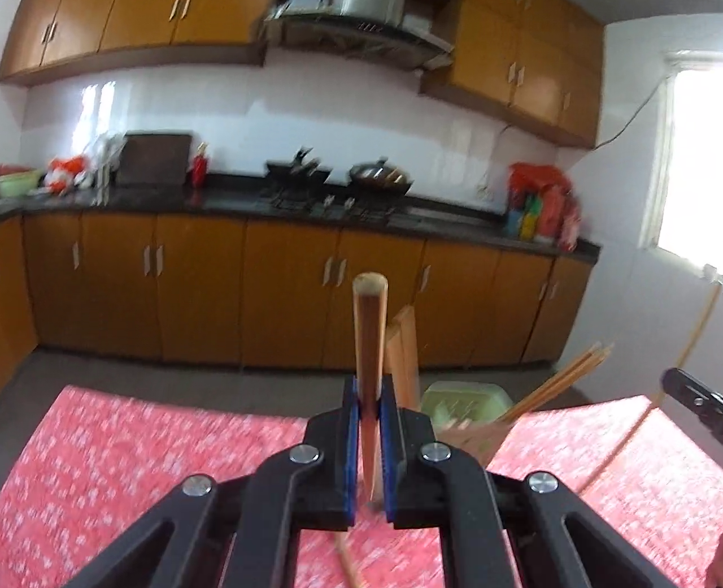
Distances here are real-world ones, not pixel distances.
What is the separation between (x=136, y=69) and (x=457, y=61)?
5.647 ft

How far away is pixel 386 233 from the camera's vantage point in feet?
4.670

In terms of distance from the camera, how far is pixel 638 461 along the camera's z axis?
429 millimetres

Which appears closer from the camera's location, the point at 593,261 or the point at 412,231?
the point at 412,231

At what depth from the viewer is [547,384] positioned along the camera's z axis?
0.288 metres

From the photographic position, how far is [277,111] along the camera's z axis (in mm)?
1625

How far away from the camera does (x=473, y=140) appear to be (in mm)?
1918

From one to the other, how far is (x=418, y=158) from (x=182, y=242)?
4.447ft

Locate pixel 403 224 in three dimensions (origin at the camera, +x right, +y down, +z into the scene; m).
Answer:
(0.177, -0.296, 1.462)

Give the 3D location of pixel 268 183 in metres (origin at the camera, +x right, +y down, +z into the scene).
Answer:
(-0.495, -0.584, 1.730)

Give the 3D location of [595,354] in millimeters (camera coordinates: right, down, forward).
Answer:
(206, 53, 253)

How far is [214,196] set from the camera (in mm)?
1406

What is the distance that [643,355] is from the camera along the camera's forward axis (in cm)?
137.6

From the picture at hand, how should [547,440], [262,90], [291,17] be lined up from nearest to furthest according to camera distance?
1. [547,440]
2. [291,17]
3. [262,90]

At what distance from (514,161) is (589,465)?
6.807ft

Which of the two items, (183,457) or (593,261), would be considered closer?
(183,457)

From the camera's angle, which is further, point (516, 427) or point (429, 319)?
point (429, 319)

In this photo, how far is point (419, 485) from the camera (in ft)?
0.232

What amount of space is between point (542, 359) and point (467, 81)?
1683 mm

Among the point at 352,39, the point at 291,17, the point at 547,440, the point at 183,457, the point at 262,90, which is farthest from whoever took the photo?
the point at 262,90

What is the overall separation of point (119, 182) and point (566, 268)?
8.233 ft

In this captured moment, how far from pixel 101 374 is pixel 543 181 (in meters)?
2.608

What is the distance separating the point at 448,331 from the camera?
168.5cm
